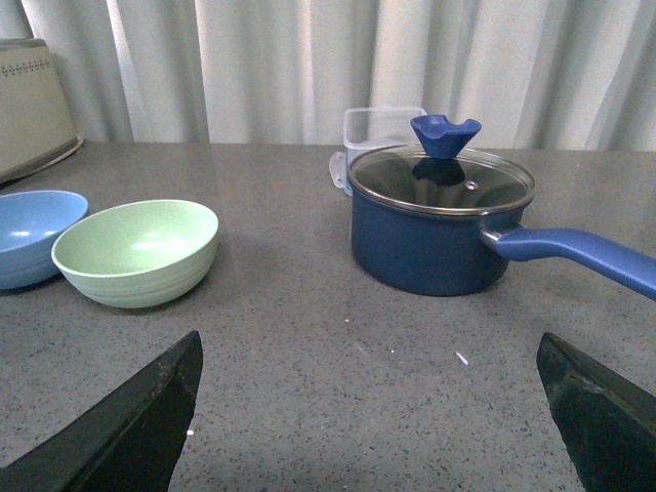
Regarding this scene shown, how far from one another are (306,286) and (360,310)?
59 millimetres

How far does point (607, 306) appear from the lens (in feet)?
1.17

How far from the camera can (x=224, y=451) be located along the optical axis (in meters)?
0.24

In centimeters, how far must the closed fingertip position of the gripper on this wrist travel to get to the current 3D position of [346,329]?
23.5

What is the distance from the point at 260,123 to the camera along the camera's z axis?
0.78 m

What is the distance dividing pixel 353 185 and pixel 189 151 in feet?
1.54

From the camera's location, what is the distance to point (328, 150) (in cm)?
73.6

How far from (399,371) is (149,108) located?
0.70 meters

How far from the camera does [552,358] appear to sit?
0.310ft

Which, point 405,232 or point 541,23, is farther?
point 541,23

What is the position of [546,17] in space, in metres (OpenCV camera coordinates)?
(0.349, -0.373, 0.646)

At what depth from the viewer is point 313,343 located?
0.32 m

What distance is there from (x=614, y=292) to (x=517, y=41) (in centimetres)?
47.8

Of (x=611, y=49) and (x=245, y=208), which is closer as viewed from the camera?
(x=245, y=208)

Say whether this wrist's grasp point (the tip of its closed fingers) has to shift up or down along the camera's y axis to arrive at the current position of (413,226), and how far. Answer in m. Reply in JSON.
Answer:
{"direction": "up", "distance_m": 0.043}

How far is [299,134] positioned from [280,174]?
0.572 ft

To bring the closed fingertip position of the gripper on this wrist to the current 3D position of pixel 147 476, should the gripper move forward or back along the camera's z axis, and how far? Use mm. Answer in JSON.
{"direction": "back", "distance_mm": 24}

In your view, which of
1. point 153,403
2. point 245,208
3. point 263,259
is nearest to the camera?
point 153,403

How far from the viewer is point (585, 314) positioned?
0.35 m

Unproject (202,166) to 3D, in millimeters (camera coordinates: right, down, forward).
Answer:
(-207, -138, 668)

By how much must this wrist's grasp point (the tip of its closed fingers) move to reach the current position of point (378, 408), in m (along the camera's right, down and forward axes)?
(0.025, 0.081, 0.166)

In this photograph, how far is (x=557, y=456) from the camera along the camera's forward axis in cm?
23.7

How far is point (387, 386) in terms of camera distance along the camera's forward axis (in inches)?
11.06

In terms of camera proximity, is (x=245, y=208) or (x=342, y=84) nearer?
(x=245, y=208)

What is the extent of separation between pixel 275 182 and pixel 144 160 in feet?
0.85

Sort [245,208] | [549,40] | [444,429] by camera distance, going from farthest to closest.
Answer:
[549,40] → [245,208] → [444,429]

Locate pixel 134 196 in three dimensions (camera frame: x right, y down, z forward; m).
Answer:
(-0.270, -0.076, 0.567)
